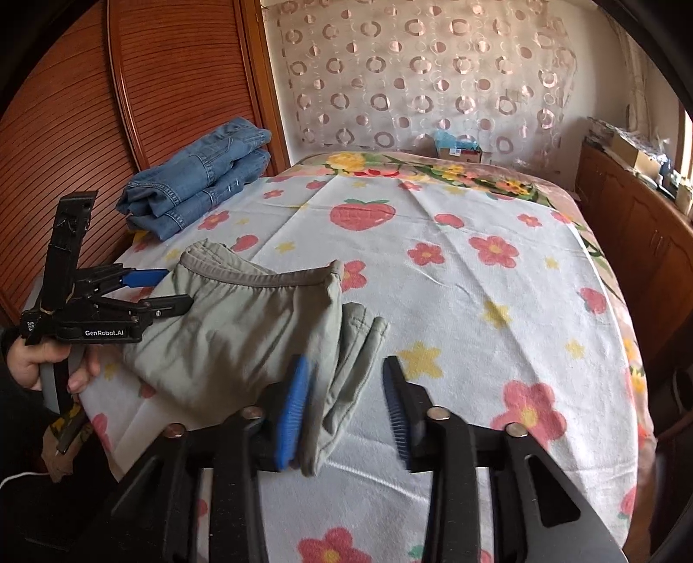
Operator: Please tell me the depth of pixel 520,260 as seen from the camera. In cm, please. A rough figure will do. Just the number.
Robot: 22
Operator: Checking: how far is pixel 208,321 from my camera right now in cm? A rough figure will do. Just the number.
Robot: 19
Operator: Please tell me the depth of pixel 380,231 as seen from the camera. In cm, please. A rough figure will do. Just the number.
Robot: 28
Operator: which of pixel 214,241 and pixel 307,339 does the camera see from farther away
Robot: pixel 214,241
Operator: which is deeper pixel 236,155 or pixel 495,233
Robot: pixel 236,155
Operator: Pixel 495,233 and pixel 380,231: distance in cm? A rough figure will do. Just the number.
Robot: 13
Operator: Quick check: how far is pixel 208,321 from pixel 236,155 in cm? A rough figure will do. Just the number.
Robot: 35
